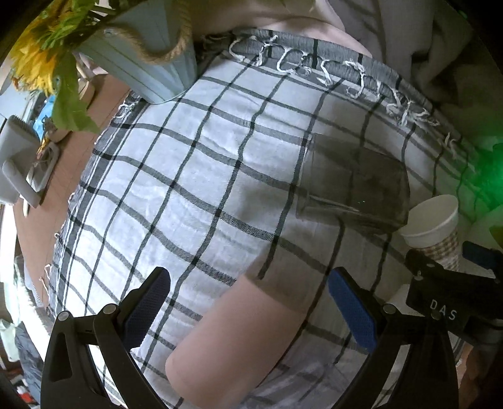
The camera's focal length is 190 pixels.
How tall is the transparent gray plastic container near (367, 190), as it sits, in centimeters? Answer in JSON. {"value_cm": 5.2}
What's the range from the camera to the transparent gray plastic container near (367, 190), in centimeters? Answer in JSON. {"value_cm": 12.8}
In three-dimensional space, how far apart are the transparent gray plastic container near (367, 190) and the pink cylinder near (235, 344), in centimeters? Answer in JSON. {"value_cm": 14.3}
